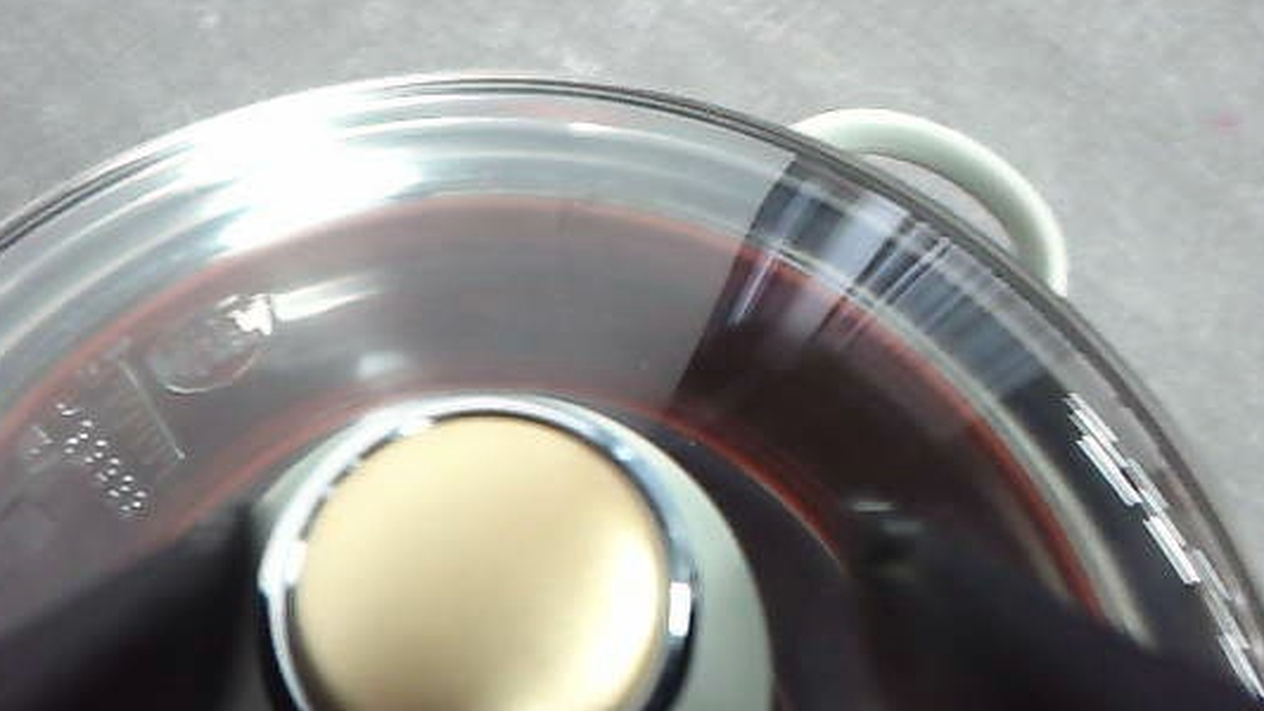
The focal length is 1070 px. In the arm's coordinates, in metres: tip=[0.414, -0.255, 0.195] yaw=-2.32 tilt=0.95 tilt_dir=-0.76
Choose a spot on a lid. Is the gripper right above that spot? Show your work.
Lid: at (665, 264)
Where the gripper would land: (552, 531)
Error right in the image ≈ 0.023 m
Error up in the image ≈ 0.078 m
Image right, in the arm's axes = (cos(yaw), sin(yaw)) = (cos(-2.32), sin(-2.32)) = (-0.681, -0.732)
Image up, in the arm's axes = (-sin(yaw), cos(yaw)) = (0.732, -0.681)
Move = error right * image right + error up * image up = 0.023 * (-0.681, -0.732) + 0.078 * (0.732, -0.681) = (0.041, -0.070) m
Goal = tip + move = (0.414, -0.255) + (0.041, -0.070) = (0.455, -0.325) m
Length of the move = sqrt(0.041^2 + (-0.070)^2) = 0.081 m
Lined up (within 0.02 m)? 0.081 >= 0.02, so no
